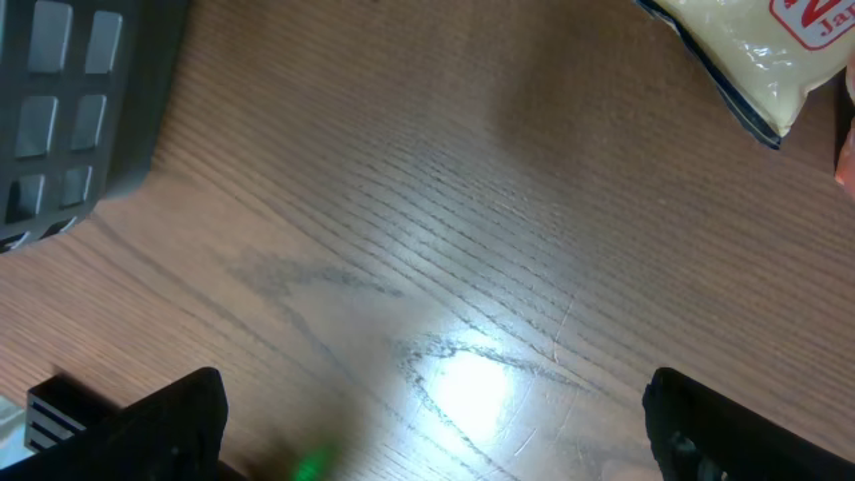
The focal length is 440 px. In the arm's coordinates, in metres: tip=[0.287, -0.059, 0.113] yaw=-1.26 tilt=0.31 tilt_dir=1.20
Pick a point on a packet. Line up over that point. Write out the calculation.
Packet: pixel (770, 46)
Spot straight below the gripper: (490, 245)
Gap right in the picture ~ 0.087 m
Gap up in the picture ~ 0.082 m
Picture right, in the arm's axes = (cos(yaw), sin(yaw)) = (cos(-1.26), sin(-1.26)) = (0.306, -0.952)
Picture up, in the arm's axes = (-sin(yaw), cos(yaw)) = (0.952, 0.306)
Move = gap right * picture right + gap up * picture up = 0.087 * (0.306, -0.952) + 0.082 * (0.952, 0.306) = (0.105, -0.058) m
Target = tip + move = (0.287, -0.059) + (0.105, -0.058) = (0.392, -0.117) m
Length of the move = sqrt(0.105**2 + (-0.058)**2) = 0.120 m
Lined up before moving (within 0.02 m)? 0.120 >= 0.02, so no
